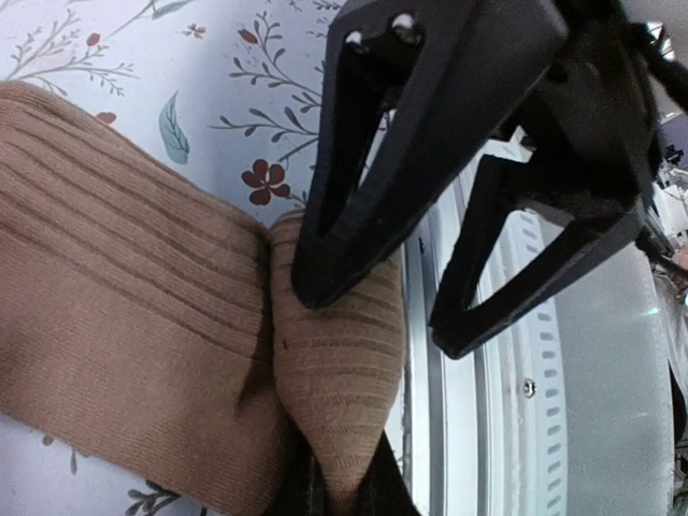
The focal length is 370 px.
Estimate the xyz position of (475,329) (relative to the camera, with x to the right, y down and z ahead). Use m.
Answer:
(0.041, 0.024, 0.106)

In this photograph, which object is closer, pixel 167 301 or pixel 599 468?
pixel 167 301

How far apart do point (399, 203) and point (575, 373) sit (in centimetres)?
21.1

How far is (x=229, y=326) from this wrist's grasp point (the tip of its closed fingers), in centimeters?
4.4

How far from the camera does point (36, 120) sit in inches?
3.14

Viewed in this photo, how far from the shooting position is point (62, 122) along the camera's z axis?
3.36 inches

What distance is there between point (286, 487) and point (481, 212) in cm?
10.5

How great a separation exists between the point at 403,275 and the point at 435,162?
3.38 inches

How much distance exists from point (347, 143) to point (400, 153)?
3.1cm

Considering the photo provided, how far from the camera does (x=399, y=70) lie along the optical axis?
0.09m

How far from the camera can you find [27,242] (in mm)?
72

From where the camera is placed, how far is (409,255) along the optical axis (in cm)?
15.1

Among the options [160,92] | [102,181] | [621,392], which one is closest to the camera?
[102,181]

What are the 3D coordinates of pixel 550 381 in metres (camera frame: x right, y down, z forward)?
(0.120, 0.073, 0.178)

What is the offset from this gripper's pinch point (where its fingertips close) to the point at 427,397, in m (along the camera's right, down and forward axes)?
(0.033, 0.004, 0.038)

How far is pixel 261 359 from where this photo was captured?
0.10 meters

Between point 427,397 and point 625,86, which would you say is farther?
point 427,397

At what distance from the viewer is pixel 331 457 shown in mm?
71

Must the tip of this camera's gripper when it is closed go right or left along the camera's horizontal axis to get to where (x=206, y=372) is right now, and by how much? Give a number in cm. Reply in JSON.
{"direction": "left", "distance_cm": 3.6}

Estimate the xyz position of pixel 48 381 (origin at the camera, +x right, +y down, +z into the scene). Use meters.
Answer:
(-0.072, 0.032, 0.067)

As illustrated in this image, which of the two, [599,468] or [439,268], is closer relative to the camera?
[439,268]

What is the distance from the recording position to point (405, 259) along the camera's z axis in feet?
0.49

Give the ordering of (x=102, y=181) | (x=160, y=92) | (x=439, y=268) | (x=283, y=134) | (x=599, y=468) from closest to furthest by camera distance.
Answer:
(x=102, y=181) → (x=160, y=92) → (x=283, y=134) → (x=439, y=268) → (x=599, y=468)

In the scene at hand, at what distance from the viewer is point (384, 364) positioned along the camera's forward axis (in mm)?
85

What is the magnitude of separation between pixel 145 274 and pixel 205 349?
0.085ft

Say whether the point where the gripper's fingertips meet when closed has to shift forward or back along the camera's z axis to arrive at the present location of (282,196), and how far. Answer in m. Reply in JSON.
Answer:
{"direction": "forward", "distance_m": 0.034}

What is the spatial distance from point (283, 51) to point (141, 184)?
0.10 meters
